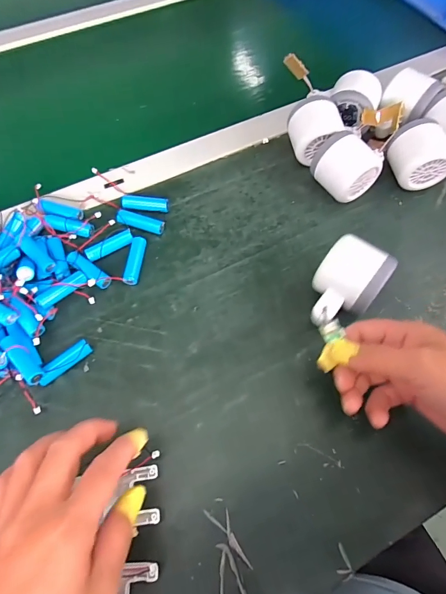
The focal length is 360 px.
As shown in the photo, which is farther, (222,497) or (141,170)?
(141,170)

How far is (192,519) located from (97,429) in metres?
0.102

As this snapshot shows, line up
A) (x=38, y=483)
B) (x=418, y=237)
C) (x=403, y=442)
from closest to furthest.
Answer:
(x=38, y=483) < (x=403, y=442) < (x=418, y=237)

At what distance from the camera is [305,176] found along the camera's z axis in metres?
0.421

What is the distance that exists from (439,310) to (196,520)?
28.8 centimetres

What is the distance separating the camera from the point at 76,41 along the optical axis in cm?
53.7

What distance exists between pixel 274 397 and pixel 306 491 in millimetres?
75

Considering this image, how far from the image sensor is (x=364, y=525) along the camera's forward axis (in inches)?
10.70

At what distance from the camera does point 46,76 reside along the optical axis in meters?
0.536

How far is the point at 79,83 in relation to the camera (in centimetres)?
56.1

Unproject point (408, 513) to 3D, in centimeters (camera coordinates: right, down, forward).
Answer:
(14.2, 16.6, 27.5)

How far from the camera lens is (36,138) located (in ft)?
1.830

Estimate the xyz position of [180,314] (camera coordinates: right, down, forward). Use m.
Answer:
(-0.042, 0.017, 0.351)

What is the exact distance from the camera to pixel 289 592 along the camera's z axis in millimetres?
253

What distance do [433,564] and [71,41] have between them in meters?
0.848

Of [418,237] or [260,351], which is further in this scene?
[418,237]

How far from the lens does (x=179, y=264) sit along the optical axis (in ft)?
1.233

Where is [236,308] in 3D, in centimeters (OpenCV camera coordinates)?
(1.3, 1.1, 35.1)

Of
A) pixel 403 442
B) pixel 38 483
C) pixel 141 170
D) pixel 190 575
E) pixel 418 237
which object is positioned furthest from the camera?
pixel 141 170

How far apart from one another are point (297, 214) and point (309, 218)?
14 mm

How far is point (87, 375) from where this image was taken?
32.5 cm

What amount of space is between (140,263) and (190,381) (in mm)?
131
